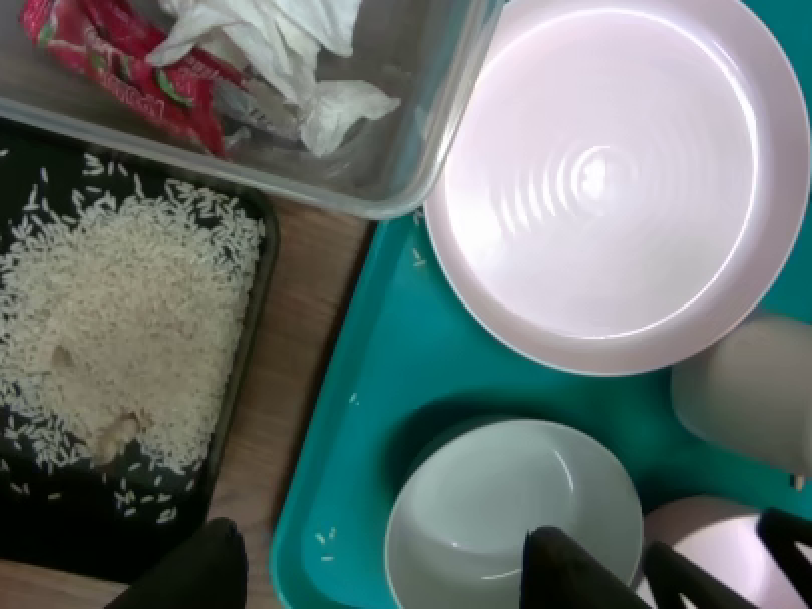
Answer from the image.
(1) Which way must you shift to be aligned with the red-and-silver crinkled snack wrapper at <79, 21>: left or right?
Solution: Left
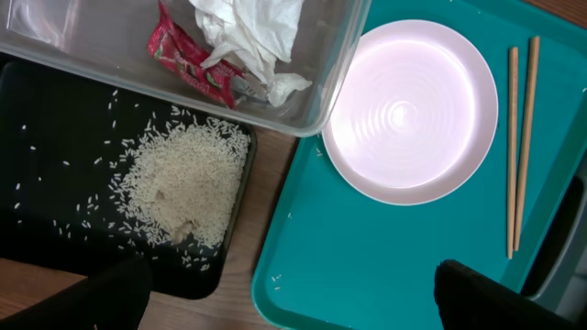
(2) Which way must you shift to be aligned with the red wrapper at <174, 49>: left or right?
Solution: Left
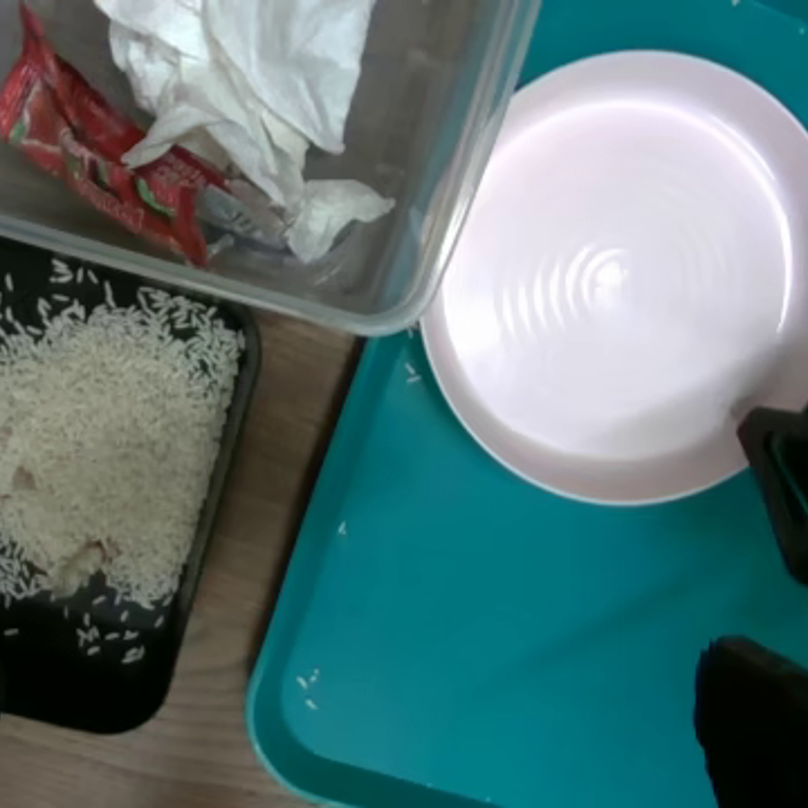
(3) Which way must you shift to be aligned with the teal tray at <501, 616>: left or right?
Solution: Right
